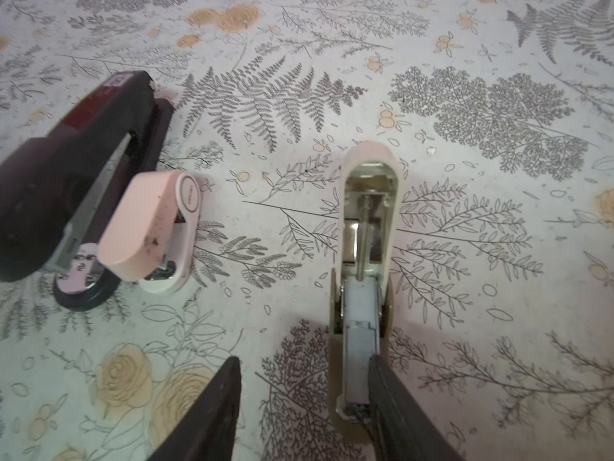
Question: To move the view from the black stapler at (x=31, y=221) over to the cream stapler at (x=361, y=296), should the frame pan left or right?
Answer: right

Question: If the screen darkens row by row starting at the bottom, which of the black stapler at (x=31, y=221) or the cream stapler at (x=361, y=296) goes dark first?
Answer: the cream stapler

Question: Suppose I flip the picture like a mirror. Where does the black stapler at (x=31, y=221) land relative to the cream stapler at (x=361, y=296): left or right?
Answer: right

Question: If the small pink stapler at (x=146, y=242) were pushed sideways toward the image's nearest edge, would it go left or right?
Answer: left

Question: If this photo were printed and then turned round through a full circle, which side would the small pink stapler at (x=146, y=242) be on, left or right?
Answer: left

Question: If a level laser beam moves downward across the image from its top, which of the cream stapler at (x=361, y=296) or the black stapler at (x=31, y=221) does it cross first?
Answer: the black stapler

